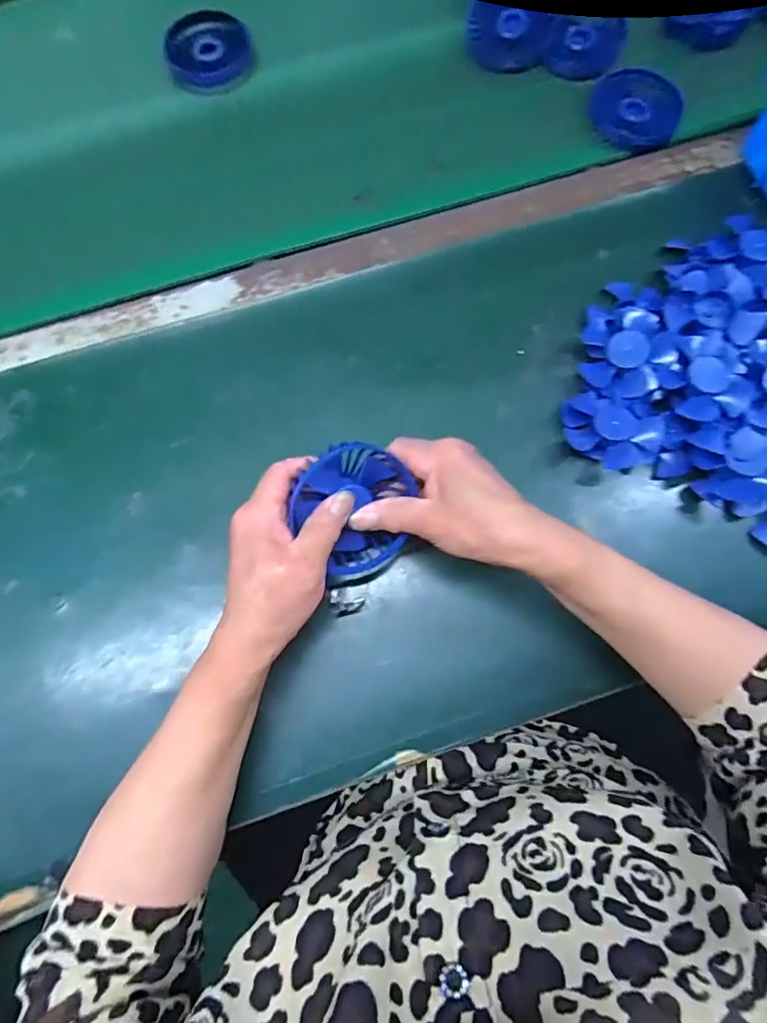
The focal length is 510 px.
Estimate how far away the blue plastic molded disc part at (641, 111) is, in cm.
49.5
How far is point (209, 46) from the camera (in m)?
0.52
